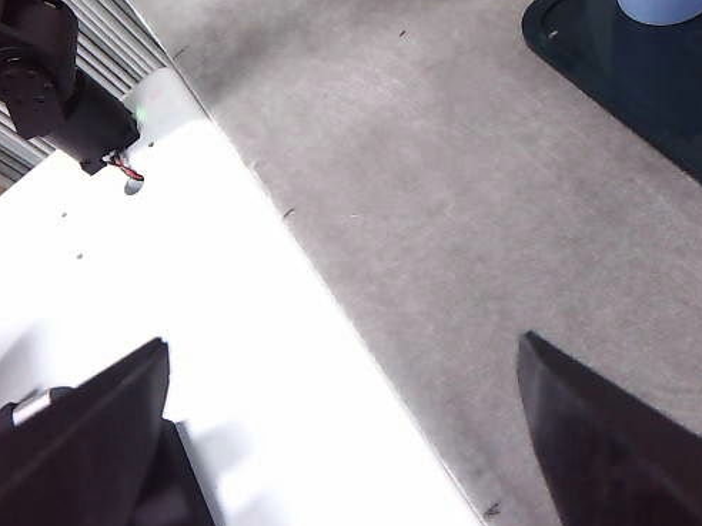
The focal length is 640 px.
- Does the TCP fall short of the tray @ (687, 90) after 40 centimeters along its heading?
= No
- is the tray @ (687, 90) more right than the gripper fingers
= Yes
